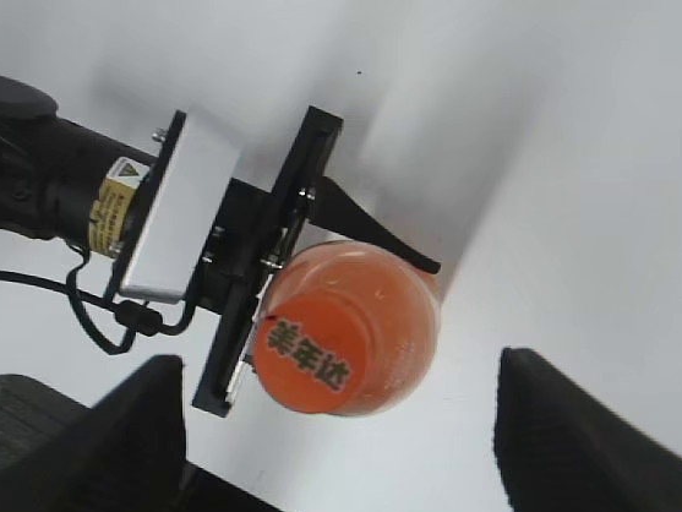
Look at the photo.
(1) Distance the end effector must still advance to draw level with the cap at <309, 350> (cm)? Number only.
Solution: 2.3
